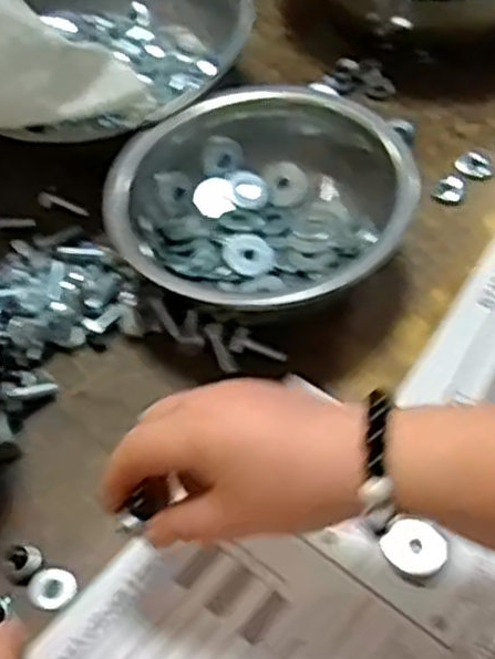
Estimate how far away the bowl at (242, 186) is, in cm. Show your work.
Edge pixels: (102, 199), (420, 199)
Real size ≈ 19.3 cm
Size in the image = 420 - 102 = 318 px
Focal length ≈ 860 px
Distance = focal length · real size / size in the image = 860 · 19.3 / 318 = 52.2 cm
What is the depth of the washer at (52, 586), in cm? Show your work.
Edge pixels: (26, 589), (78, 589)
Real size ≈ 2.6 cm
Size in the image = 78 - 26 = 52 px
Distance = focal length · real size / size in the image = 860 · 2.6 / 52 = 43.0 cm
